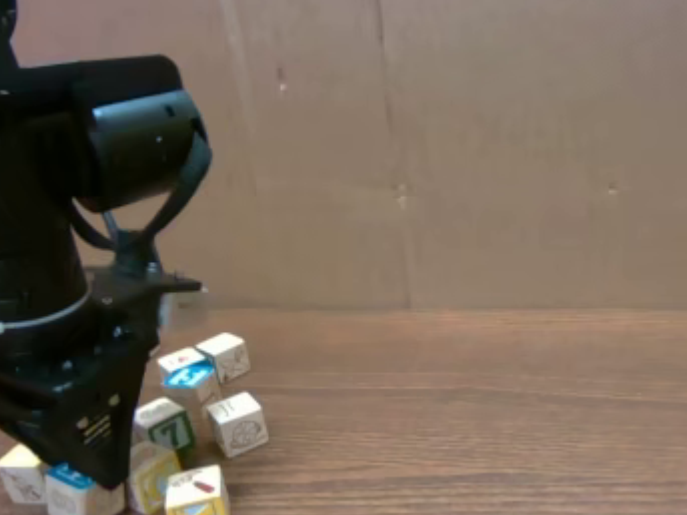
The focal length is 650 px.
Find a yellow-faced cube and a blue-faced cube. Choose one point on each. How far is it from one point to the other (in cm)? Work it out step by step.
Yellow-faced cube: at (197, 503), depth ≈ 36.3 cm
Blue-faced cube: at (85, 503), depth ≈ 37.3 cm
Gap in the image plane ≈ 6.9 cm
Depth gap = 37.3 - 36.3 = 1.0 cm
Straight-line distance = sqrt(gap in the image plane^2 + depth gap^2) = sqrt(6.9^2 + 1.0^2) = 7.0 cm
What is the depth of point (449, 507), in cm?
38.2
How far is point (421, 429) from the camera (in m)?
0.459
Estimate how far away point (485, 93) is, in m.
0.559
